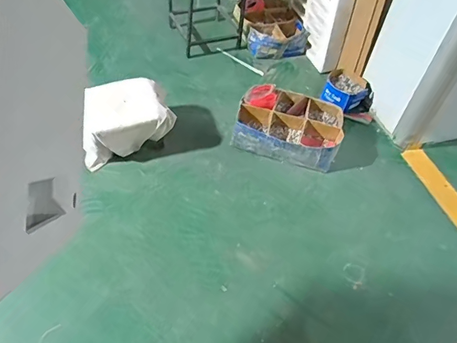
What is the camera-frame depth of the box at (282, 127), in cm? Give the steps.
Opposite edges: (238, 108), (341, 142)
Physical size across the view ≈ 41.6 cm
Size in the image = sqrt((341 - 238)^2 + (142 - 108)^2) = 108 px
Focal length ≈ 410 px
Depth = focal length * physical size / size in the image = 410 * 41.6 / 108 = 157.9 cm
